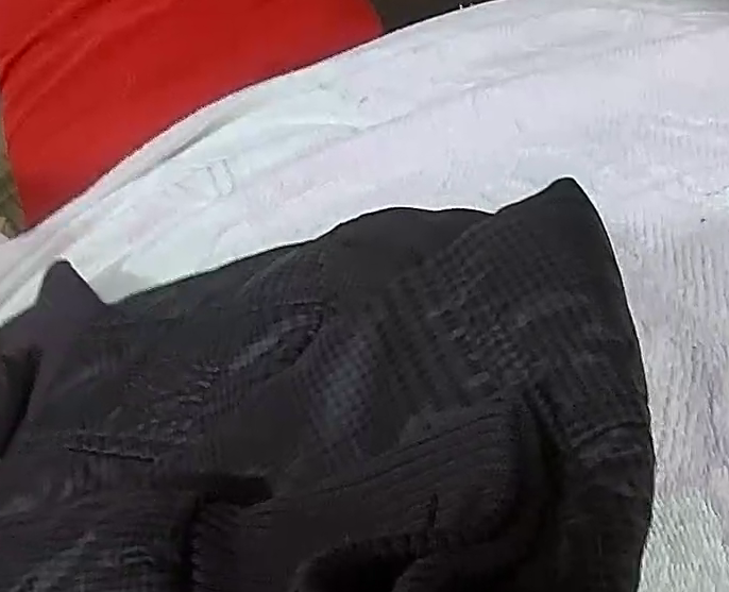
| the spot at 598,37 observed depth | 36 cm |
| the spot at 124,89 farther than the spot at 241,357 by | 36 cm |
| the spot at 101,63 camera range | 57 cm |
